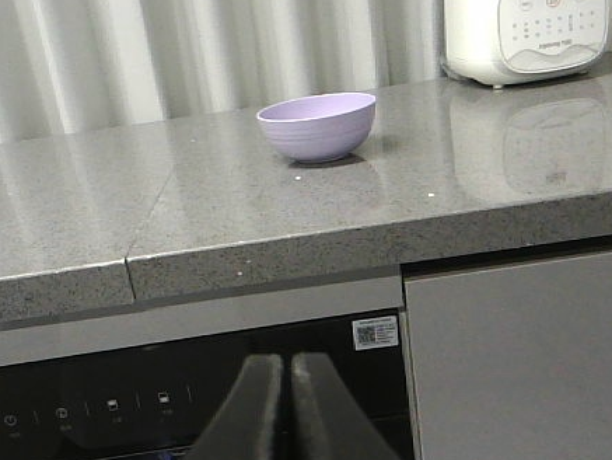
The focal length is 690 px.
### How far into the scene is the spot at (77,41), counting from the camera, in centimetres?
Approx. 117.5 cm.

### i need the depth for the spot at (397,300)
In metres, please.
Approx. 0.622 m.

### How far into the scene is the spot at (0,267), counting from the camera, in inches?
Approx. 23.9 in.

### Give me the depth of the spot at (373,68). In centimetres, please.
Approx. 119.2 cm.

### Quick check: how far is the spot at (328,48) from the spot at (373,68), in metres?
Approx. 0.084 m.

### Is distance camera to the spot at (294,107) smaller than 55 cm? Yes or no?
No.

